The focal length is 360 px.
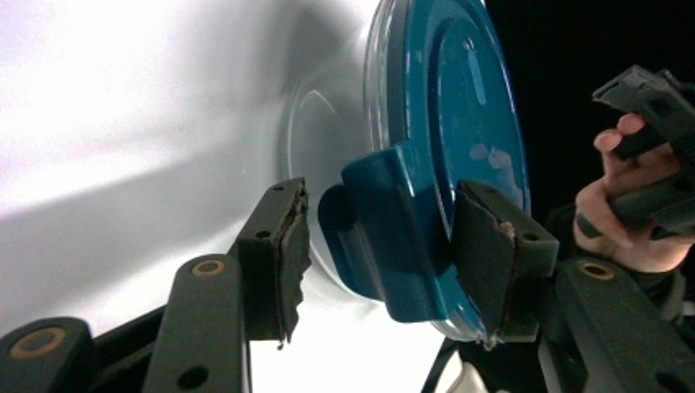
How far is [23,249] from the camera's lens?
0.080m

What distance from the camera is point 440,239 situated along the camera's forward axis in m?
0.089

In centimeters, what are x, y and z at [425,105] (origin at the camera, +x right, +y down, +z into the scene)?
(2.0, -2.4, 9.2)

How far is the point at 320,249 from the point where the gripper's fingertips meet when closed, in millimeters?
51

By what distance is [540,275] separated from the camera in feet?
0.225

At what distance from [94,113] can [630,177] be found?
322 millimetres

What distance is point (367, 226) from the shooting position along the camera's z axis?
0.288 feet

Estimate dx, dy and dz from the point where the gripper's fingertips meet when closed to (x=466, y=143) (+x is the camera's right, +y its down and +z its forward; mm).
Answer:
(31, -26, 8)

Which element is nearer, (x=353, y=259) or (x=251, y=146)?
(x=353, y=259)

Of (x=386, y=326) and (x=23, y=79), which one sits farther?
(x=386, y=326)

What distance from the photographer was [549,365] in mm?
65

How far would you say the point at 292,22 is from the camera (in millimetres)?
160

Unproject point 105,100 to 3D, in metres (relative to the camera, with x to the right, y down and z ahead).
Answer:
(-0.066, -0.026, 0.096)

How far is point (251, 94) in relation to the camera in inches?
5.39

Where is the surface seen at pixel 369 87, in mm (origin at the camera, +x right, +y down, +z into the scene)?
(6, -28, 92)

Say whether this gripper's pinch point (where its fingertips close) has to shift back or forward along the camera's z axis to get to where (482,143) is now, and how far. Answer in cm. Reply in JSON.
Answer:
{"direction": "forward", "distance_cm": 2.6}

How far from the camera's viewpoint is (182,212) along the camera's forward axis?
0.362 ft

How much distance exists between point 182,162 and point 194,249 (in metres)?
0.028

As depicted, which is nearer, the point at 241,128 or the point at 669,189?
the point at 241,128

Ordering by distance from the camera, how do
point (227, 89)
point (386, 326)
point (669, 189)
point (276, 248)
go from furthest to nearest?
point (669, 189), point (386, 326), point (227, 89), point (276, 248)

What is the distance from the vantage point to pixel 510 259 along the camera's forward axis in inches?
2.70

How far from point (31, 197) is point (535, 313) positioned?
0.114 m

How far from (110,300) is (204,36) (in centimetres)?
8.9

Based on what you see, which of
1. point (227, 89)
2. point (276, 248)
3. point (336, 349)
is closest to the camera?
point (276, 248)

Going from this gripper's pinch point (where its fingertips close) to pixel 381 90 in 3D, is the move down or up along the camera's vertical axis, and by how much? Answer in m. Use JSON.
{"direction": "up", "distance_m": 0.035}

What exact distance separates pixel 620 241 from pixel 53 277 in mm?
330

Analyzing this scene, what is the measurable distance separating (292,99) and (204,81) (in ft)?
0.138
